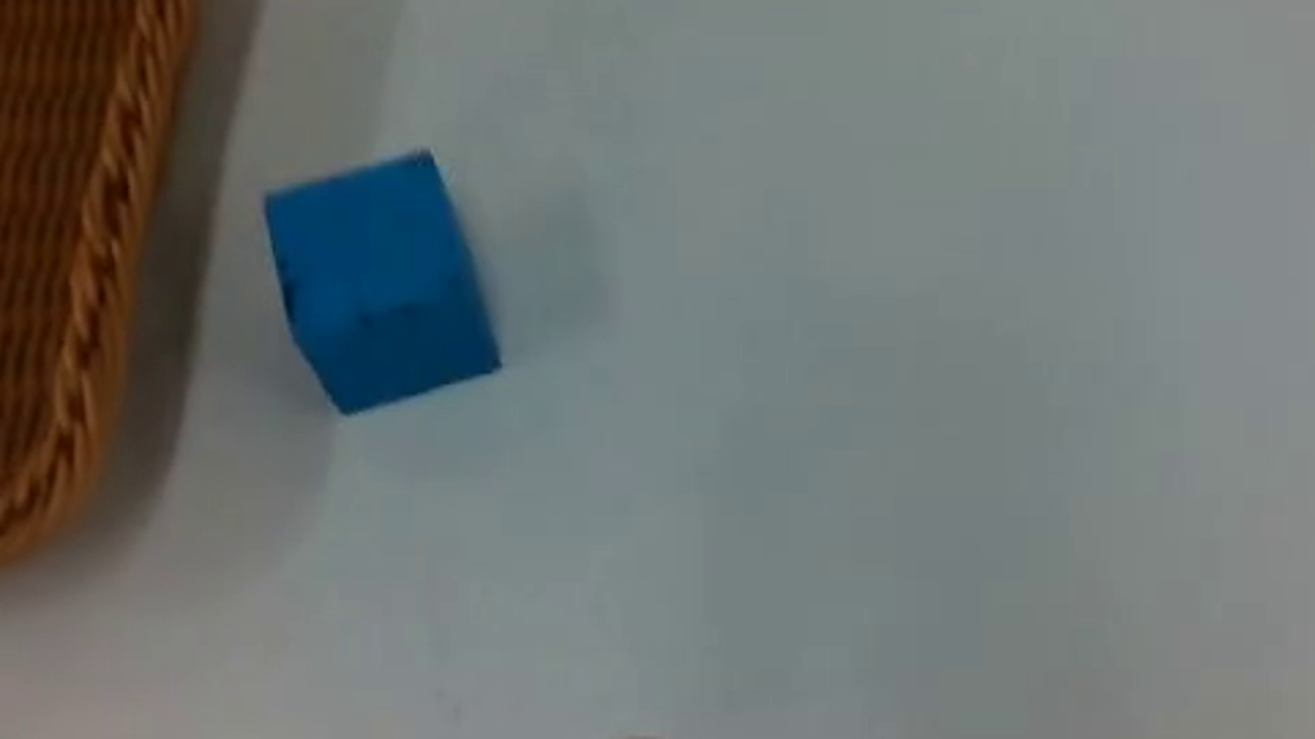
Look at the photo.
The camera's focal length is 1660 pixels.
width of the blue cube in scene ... 5 cm.
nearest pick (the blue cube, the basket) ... The blue cube.
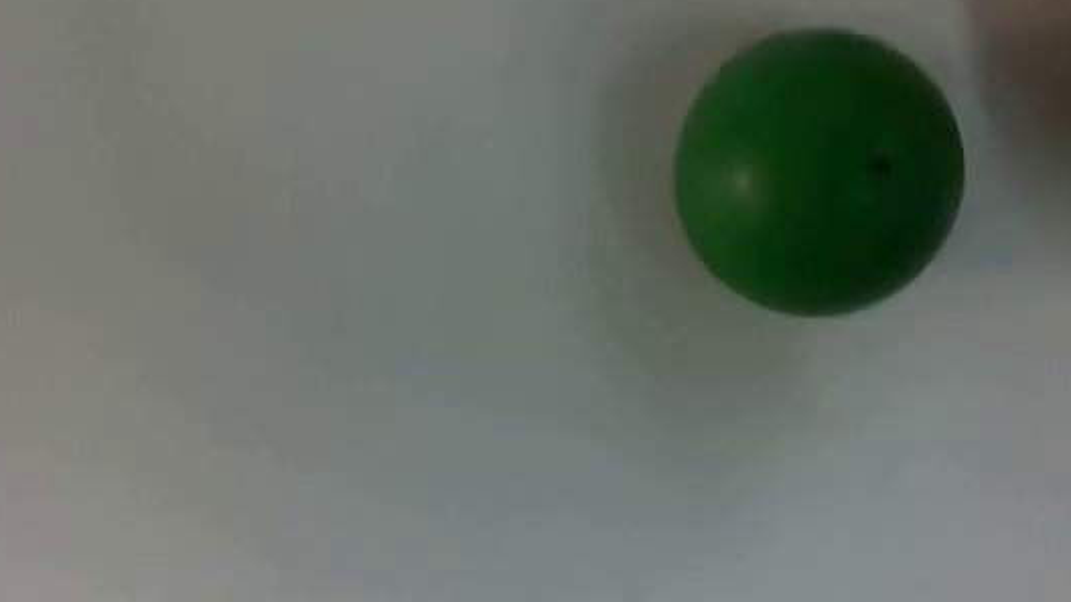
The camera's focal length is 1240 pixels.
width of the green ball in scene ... 4 cm.
